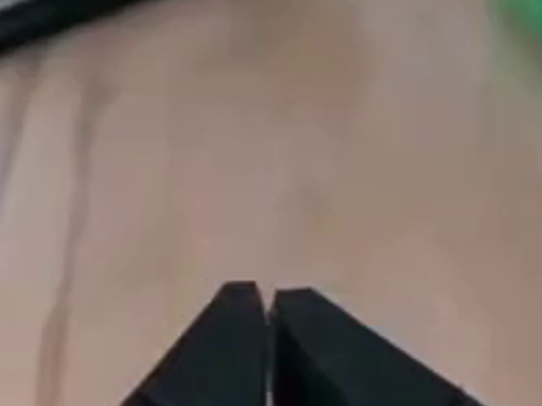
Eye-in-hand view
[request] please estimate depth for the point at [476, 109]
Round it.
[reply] Around 39cm
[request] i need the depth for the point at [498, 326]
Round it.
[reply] Around 28cm
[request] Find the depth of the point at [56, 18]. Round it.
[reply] Around 66cm
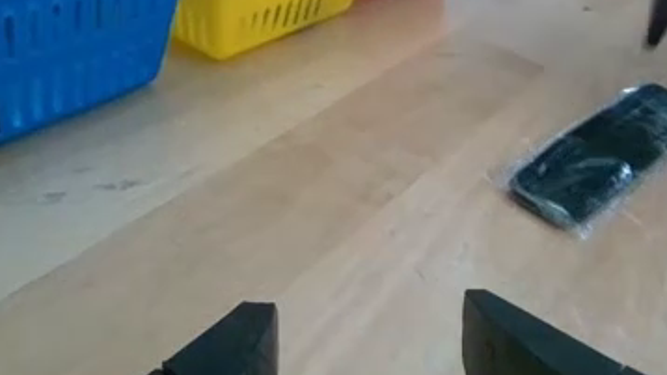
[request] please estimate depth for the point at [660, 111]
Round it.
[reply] Around 26cm
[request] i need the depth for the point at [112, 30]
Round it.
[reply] Around 19cm
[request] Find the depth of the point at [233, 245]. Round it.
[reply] Around 17cm
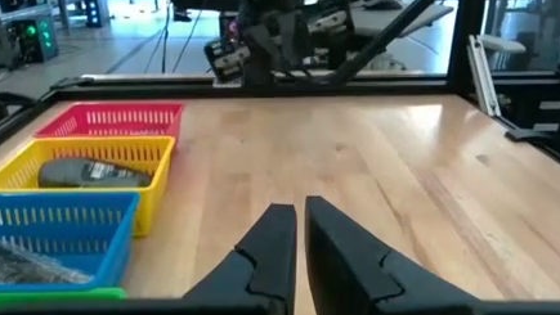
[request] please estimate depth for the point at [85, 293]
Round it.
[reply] Around 24cm
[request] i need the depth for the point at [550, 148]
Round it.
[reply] Around 55cm
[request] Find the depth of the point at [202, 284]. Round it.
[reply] Around 6cm
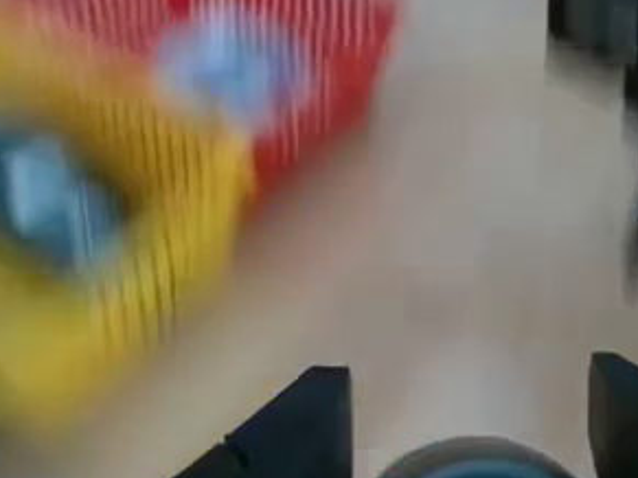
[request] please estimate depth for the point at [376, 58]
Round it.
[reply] Around 31cm
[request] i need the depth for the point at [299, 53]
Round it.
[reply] Around 34cm
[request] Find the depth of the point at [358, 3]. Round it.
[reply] Around 32cm
